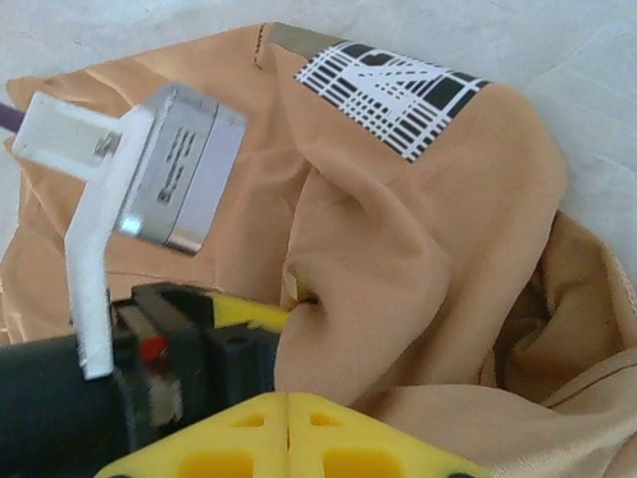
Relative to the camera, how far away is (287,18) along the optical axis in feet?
0.93

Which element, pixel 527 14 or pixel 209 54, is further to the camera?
pixel 209 54

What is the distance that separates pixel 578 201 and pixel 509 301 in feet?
0.18

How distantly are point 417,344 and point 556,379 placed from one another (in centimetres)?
5.5

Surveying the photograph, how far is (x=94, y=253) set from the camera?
0.12 metres

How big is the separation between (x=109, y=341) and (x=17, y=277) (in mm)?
331

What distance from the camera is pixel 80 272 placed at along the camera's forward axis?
12.6cm

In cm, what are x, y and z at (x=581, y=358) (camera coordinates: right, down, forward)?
(9.6, 4.4, 19.2)

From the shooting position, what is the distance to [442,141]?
8.22 inches

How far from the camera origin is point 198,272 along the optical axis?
11.74 inches

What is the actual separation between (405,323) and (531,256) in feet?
0.18

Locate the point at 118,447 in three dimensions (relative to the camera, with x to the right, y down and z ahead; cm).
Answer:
(-5.1, 5.3, 12.5)

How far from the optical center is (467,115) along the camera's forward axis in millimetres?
206

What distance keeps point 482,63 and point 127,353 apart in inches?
7.59

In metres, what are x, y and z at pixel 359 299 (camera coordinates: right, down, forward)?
(0.014, 0.021, 0.180)

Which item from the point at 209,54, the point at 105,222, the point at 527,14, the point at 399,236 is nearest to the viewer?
the point at 105,222

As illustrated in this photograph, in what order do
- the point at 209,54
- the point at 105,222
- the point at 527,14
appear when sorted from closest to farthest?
1. the point at 105,222
2. the point at 527,14
3. the point at 209,54

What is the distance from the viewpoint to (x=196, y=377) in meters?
0.13

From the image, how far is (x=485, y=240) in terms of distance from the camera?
0.633 feet

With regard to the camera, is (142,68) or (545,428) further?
(142,68)

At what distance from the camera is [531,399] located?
200 mm

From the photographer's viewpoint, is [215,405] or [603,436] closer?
[215,405]
